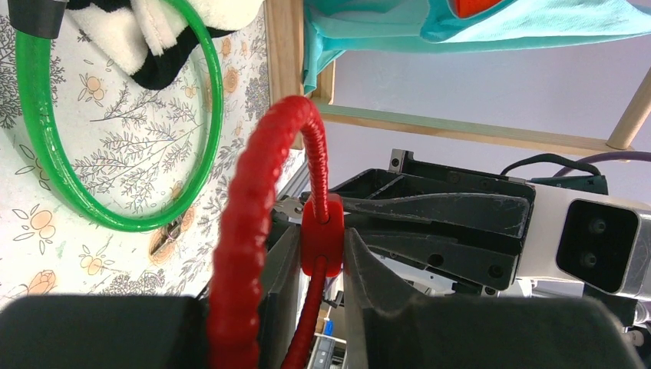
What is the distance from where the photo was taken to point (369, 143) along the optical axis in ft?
2.736

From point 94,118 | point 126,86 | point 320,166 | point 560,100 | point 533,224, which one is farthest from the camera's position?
point 560,100

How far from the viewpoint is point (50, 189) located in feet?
0.679

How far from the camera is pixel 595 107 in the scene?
67.9 cm

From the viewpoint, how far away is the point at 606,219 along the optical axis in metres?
0.164

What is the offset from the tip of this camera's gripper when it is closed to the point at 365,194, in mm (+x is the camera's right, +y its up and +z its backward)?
(28, 14, -72)

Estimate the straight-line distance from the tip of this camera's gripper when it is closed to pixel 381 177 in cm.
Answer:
9.5

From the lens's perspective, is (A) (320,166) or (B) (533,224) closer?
(A) (320,166)

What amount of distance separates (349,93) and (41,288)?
68.1cm

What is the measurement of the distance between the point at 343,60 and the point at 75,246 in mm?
651

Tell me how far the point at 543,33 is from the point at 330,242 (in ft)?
0.978

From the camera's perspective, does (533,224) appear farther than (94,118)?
No

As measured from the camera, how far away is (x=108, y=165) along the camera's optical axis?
0.247 m

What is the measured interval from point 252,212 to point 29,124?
19.2 cm

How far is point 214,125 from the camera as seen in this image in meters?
0.360

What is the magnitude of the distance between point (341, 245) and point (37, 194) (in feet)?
0.644

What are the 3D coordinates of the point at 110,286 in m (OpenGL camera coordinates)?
(-0.179, -0.081, -0.270)

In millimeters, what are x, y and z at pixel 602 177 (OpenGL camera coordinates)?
(197, 8, -233)

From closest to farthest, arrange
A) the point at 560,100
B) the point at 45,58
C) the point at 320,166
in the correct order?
the point at 320,166 < the point at 45,58 < the point at 560,100

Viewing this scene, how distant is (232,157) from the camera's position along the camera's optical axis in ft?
1.447

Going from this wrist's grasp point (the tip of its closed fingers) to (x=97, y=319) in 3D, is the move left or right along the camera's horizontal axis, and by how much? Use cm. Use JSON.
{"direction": "left", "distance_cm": 2.0}

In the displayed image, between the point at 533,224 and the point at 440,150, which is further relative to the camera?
the point at 440,150

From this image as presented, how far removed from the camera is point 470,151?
769 mm

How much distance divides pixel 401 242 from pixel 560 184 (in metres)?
0.138

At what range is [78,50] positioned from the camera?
8.23 inches

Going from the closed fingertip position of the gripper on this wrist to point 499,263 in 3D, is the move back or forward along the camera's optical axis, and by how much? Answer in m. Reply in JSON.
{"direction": "forward", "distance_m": 0.032}

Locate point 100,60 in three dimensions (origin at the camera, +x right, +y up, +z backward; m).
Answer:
(-0.156, 0.088, -0.225)
